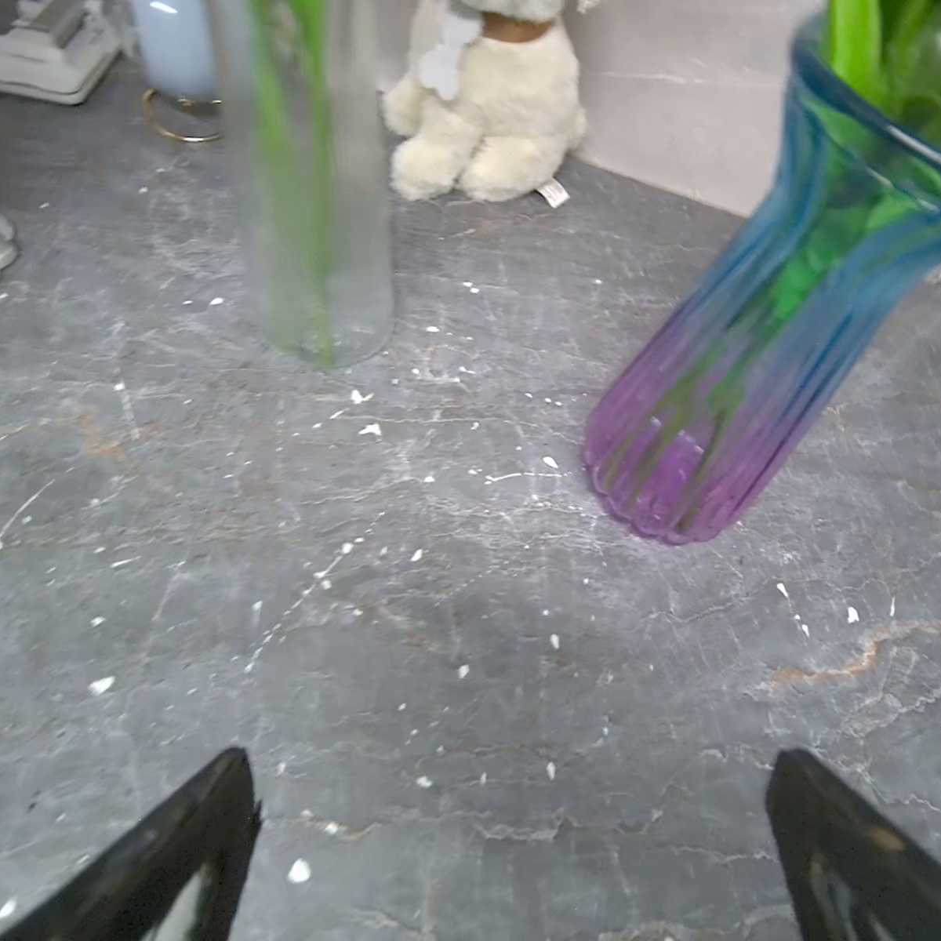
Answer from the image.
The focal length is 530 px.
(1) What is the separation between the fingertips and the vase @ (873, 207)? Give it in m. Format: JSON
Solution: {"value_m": 0.175}
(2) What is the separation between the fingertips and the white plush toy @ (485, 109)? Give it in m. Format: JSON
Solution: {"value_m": 0.416}
